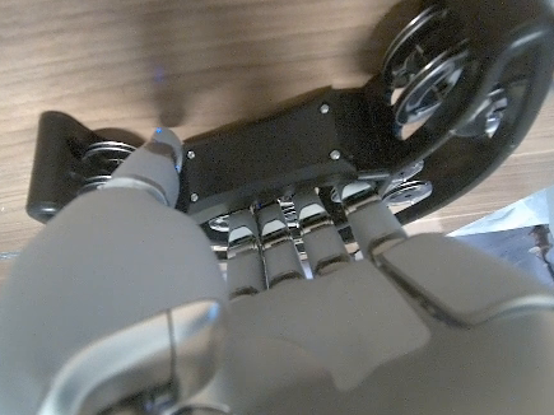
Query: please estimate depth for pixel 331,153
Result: Its depth is about 0.120 m.
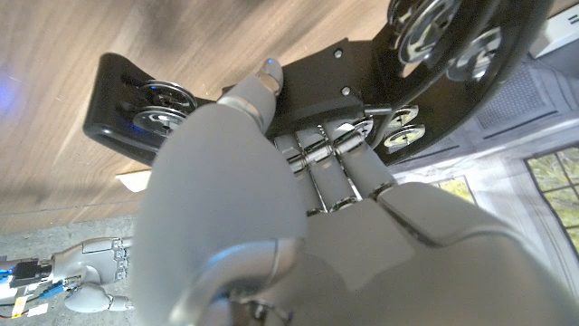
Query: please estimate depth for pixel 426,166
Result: Its depth is about 0.534 m.
